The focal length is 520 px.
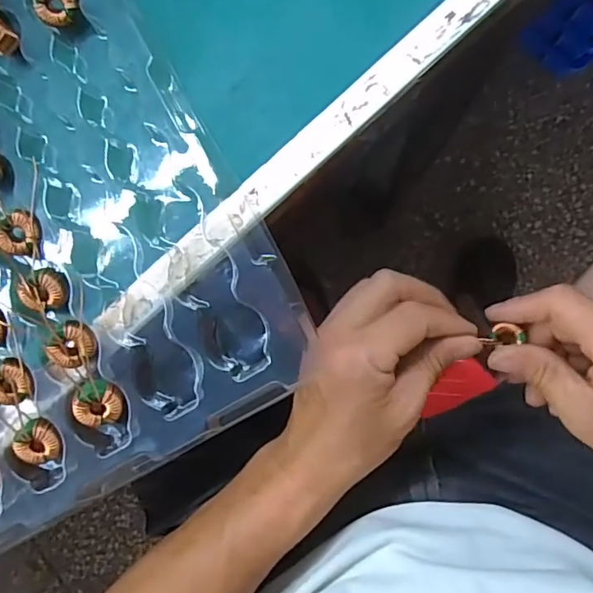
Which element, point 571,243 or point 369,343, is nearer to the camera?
point 369,343

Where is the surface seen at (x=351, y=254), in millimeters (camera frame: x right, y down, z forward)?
(100, -77, 944)

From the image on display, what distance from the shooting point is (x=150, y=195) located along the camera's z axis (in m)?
0.252

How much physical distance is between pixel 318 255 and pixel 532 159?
413 mm

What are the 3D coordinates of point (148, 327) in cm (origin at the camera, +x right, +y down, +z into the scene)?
(-7.5, 1.5, 26.0)

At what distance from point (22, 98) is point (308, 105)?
0.153 metres

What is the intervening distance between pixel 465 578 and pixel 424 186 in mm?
762

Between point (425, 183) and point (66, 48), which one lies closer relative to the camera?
point (66, 48)

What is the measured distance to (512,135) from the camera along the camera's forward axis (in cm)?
92.3

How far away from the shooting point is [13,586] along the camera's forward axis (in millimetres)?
1015

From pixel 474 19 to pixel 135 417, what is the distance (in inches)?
9.60

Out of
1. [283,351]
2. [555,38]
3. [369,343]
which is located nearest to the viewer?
[283,351]

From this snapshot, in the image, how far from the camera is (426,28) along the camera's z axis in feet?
0.800

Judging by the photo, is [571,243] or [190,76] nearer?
[190,76]

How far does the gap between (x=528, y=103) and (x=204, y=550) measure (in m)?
0.914

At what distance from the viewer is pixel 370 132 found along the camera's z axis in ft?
0.842

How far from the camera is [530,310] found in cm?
28.7

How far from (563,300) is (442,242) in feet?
2.266

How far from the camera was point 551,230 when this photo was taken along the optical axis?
3.024 ft

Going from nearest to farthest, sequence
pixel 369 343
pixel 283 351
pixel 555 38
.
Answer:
pixel 283 351 → pixel 369 343 → pixel 555 38

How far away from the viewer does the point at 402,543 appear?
30.2cm

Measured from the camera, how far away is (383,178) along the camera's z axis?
91.8 centimetres

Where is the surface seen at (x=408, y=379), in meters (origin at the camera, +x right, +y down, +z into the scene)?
(0.062, 0.045, 0.289)
